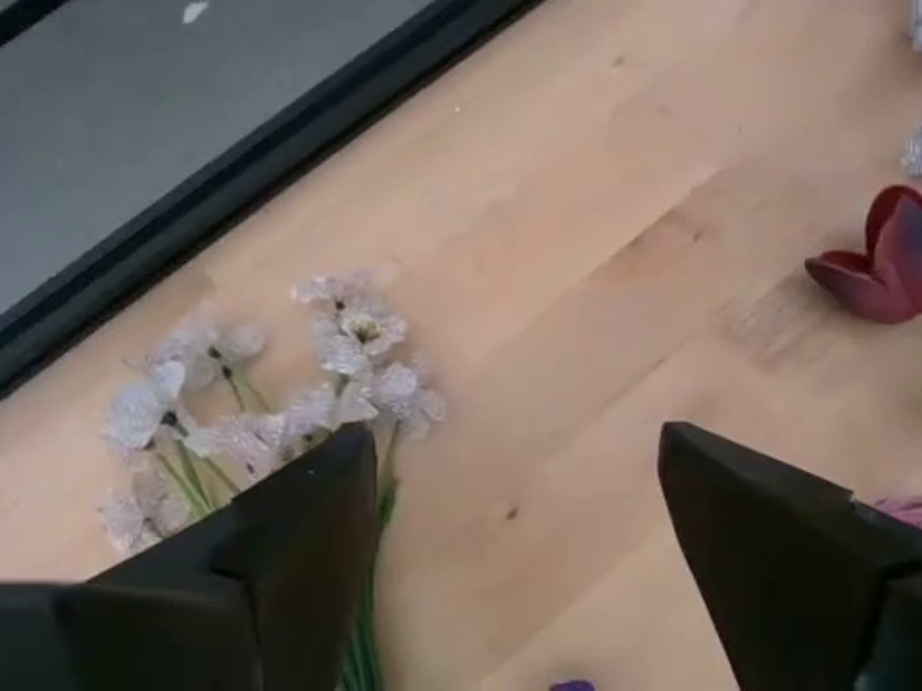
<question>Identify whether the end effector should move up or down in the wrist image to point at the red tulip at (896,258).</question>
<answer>up</answer>
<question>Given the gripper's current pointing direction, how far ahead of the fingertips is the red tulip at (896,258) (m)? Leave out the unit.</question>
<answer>0.127</answer>
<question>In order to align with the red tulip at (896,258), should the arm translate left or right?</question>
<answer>right</answer>
